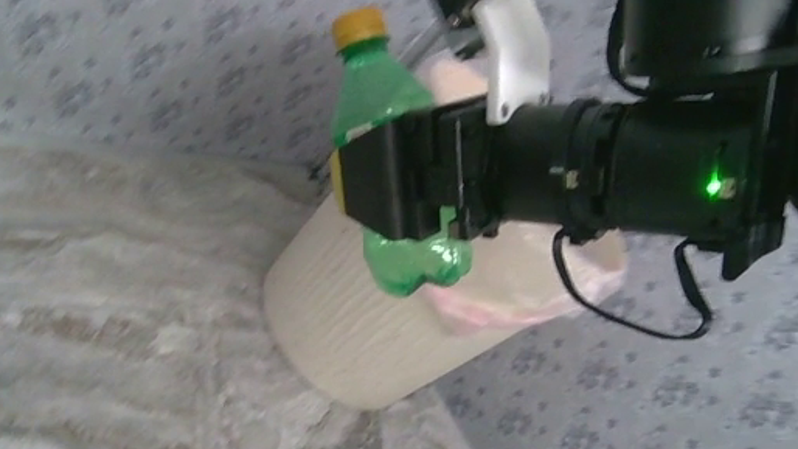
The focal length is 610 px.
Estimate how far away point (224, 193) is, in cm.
76.0
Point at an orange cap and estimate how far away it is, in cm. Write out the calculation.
Pixel: (364, 24)
Opposite edges: (332, 35), (384, 19)
Apparent size = √((384 − 332)² + (35 − 19)²) = 54 px
Actual size ≈ 3.0 cm
Depth = focal length × actual size ÷ apparent size = 610 × 3.0 ÷ 54 = 33.9 cm
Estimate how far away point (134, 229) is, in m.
0.63
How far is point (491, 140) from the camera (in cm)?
28.3
